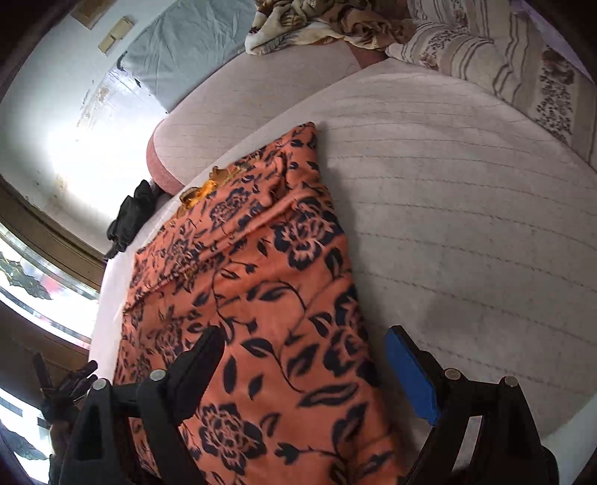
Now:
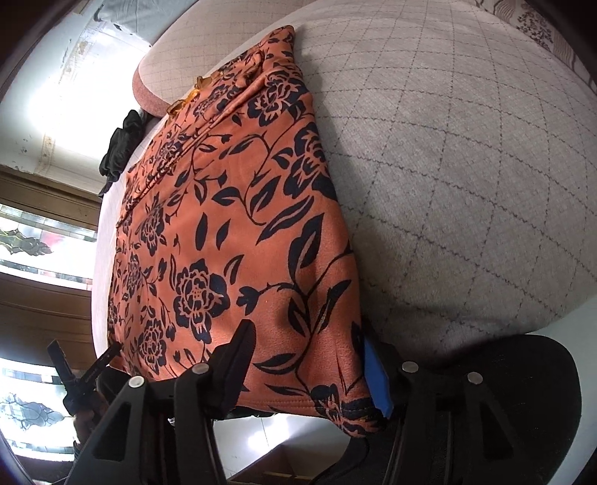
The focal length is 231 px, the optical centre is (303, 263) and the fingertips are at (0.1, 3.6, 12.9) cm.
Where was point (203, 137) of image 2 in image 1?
[224, 257]
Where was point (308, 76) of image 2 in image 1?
[338, 203]
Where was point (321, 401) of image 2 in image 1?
out of view
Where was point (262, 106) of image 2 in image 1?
[291, 239]
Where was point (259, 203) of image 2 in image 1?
[296, 368]
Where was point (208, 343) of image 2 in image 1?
[240, 474]
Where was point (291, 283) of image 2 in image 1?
[333, 452]
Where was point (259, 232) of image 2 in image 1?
[297, 398]
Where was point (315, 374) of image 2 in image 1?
out of view
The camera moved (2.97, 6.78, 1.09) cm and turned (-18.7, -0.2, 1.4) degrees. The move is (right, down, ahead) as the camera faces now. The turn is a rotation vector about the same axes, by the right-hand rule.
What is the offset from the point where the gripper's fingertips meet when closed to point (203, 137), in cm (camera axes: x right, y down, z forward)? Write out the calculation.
In image 1: (224, 257)
Lens distortion: too large to triangulate
Estimated depth ≈ 22.4 cm
Right of the camera ≈ -11.7 cm
Down from the camera ≈ -14.9 cm
From the fingertips = (right, down, depth) - fingertips = (-11.7, -14.9, 22.4) - (0.1, 3.6, 12.9) = (-11.8, -18.5, 9.5) cm
Between the fingers? no
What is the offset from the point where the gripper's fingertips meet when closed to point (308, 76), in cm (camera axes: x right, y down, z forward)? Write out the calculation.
In image 1: (338, 203)
Lens distortion: too large to triangulate
Estimated depth ≈ 18.4 cm
Right of the camera ≈ 0.6 cm
Down from the camera ≈ -19.8 cm
From the fingertips = (right, down, depth) - fingertips = (0.6, -19.8, 18.4) - (0.1, 3.6, 12.9) = (0.5, -23.4, 5.5) cm
Between the fingers? no
